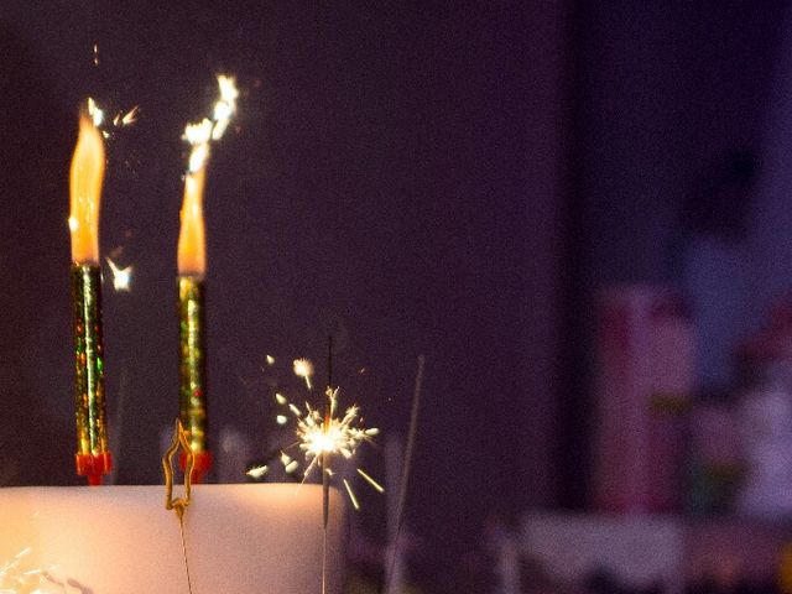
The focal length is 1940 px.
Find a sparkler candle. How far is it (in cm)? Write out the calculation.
Pixel: (196, 276)
Edge pixels: (192, 477), (222, 76)
Size in the image = sqrt((222 - 192)^2 + (477 - 76)^2) = 402 px
True size: about 22.4 cm
Depth = focal length * true size / size in the image = 1940 * 22.4 / 402 = 108.1 cm
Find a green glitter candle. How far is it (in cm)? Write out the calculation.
Pixel: (87, 305)
Edge pixels: (84, 116), (92, 483)
Size in the image = sqrt((92 - 84)^2 + (483 - 116)^2) = 367 px
True size: about 19.6 cm
Depth = focal length * true size / size in the image = 1940 * 19.6 / 367 = 103.6 cm
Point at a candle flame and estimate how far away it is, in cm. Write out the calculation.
Pixel: (86, 192)
Edge pixels: (83, 262), (89, 100)
Size in the image = sqrt((89 - 83)^2 + (262 - 100)^2) = 162 px
True size: about 9.5 cm
Depth = focal length * true size / size in the image = 1940 * 9.5 / 162 = 113.8 cm
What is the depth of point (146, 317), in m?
1.59
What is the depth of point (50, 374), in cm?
152.9
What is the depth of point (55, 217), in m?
1.53
